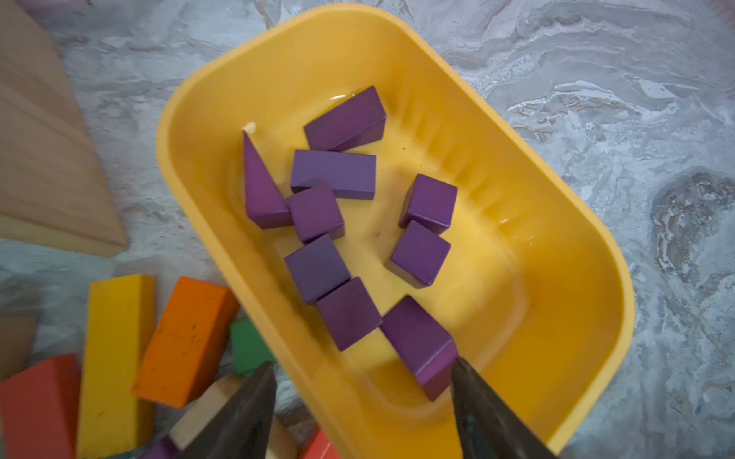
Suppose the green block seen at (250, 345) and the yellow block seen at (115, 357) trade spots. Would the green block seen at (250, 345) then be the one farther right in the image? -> no
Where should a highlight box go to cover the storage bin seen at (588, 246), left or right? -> right
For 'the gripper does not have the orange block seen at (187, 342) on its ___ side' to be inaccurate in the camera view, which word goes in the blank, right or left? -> left
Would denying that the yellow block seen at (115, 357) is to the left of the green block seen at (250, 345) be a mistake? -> yes
